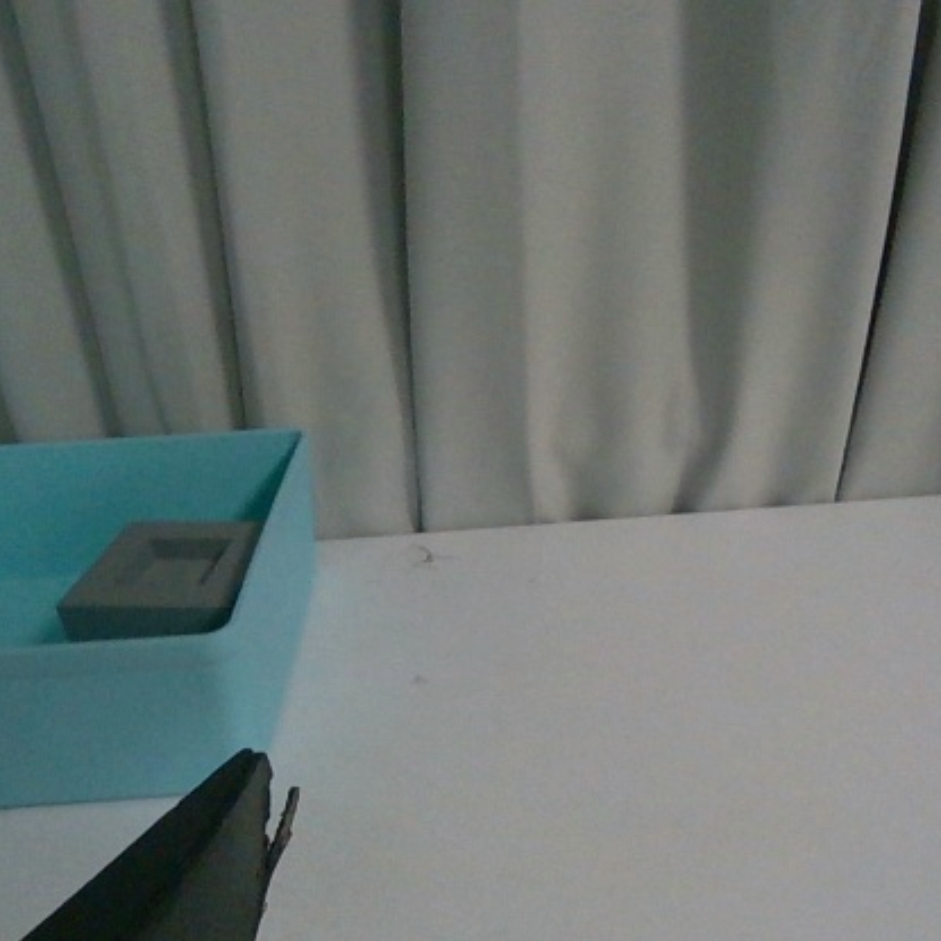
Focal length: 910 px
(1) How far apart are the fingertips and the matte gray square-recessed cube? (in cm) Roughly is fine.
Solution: 44 centimetres.
